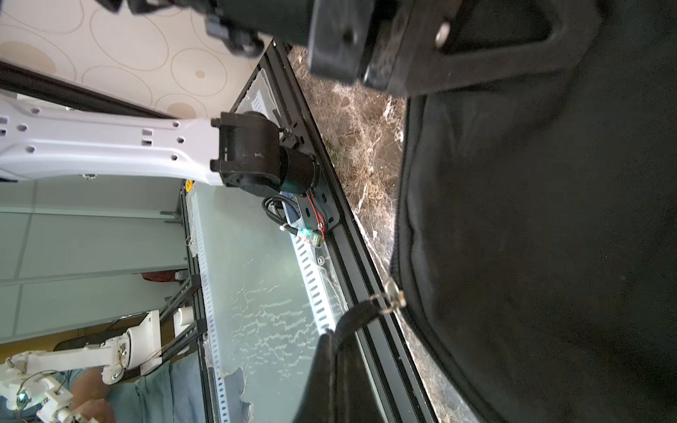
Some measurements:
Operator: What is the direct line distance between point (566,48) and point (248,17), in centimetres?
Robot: Roughly 12.1 centimetres.
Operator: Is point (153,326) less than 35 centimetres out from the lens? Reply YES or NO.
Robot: NO
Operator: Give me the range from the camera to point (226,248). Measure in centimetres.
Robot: 56.1 centimetres.
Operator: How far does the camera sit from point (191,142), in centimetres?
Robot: Close to 25.8 centimetres.
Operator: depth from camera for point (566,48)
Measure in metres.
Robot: Around 0.090 metres.
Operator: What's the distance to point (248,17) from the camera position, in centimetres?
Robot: 8.7 centimetres, roughly.
